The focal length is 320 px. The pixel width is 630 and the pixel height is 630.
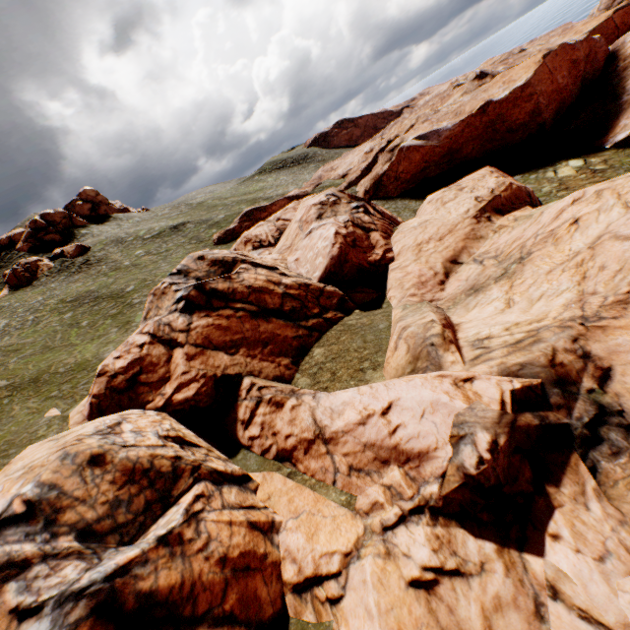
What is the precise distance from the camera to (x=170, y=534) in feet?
31.0

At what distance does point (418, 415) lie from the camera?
12609 millimetres

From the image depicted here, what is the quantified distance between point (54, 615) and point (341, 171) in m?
59.0

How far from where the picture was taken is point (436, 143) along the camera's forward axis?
1542 inches

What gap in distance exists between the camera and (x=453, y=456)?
11.0 metres

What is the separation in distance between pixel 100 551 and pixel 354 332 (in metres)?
15.7

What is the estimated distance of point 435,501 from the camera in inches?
419

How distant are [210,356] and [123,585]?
10978 mm

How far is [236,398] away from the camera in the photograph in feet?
56.0

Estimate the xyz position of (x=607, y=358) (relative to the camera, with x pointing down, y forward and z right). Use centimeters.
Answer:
(165, 1188, 1104)

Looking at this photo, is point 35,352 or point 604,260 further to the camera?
point 35,352

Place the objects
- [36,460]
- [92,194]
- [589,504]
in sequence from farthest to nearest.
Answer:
[92,194] → [36,460] → [589,504]

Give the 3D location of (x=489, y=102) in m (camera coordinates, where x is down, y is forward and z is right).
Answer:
(-25.46, 37.81, 20.97)

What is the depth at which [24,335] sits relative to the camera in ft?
112

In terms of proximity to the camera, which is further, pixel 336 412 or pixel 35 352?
pixel 35 352

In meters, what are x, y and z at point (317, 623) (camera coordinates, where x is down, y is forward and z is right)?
(9.54, 9.74, 0.08)

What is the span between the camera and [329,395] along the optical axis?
53.3 ft

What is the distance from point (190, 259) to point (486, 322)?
803 inches

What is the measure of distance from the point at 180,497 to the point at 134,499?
4.77 feet

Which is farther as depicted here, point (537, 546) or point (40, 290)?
point (40, 290)

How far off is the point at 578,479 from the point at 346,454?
308 inches

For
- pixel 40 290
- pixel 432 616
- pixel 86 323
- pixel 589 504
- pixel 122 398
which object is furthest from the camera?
pixel 40 290

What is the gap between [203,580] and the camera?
9047 mm
